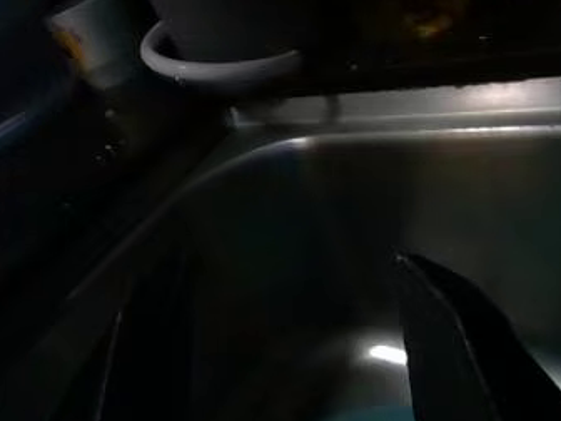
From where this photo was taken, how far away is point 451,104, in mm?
I'd estimate 361 mm.
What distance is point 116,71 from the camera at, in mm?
Roughly 584 mm.
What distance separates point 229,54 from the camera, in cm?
43.1 cm from the camera.
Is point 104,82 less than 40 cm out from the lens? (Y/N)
N
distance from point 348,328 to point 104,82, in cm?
30.2 cm
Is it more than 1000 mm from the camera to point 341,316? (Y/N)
N
